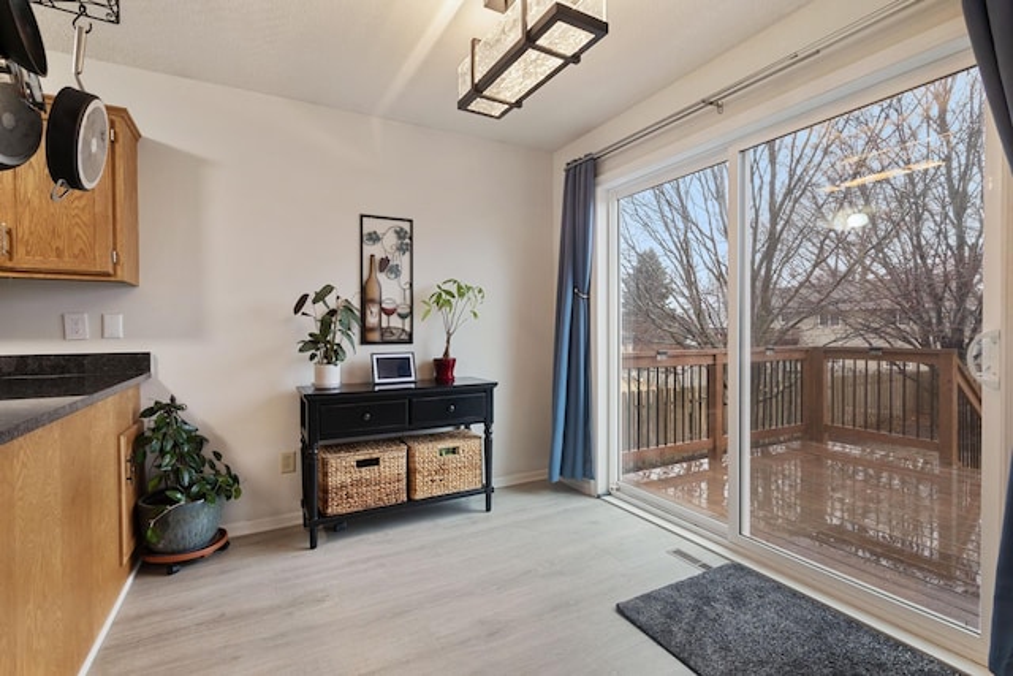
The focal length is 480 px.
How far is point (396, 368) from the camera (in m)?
3.012
